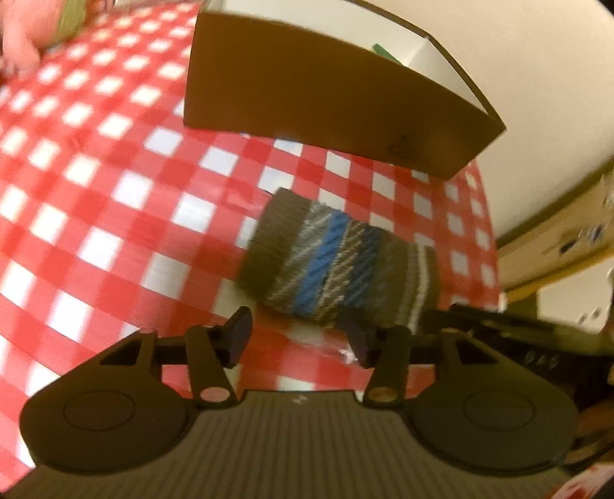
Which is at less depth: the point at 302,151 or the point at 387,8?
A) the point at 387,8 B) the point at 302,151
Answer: B
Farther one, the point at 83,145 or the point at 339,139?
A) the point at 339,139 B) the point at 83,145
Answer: A
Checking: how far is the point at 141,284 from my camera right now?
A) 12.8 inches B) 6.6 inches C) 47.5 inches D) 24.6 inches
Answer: B
